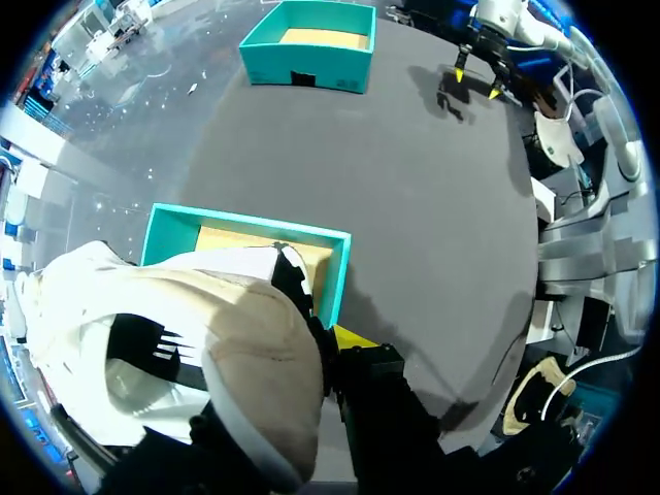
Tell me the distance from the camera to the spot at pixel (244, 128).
42.5 cm
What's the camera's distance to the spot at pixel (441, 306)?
39.3 cm
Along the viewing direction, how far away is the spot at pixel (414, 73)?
46.8 cm
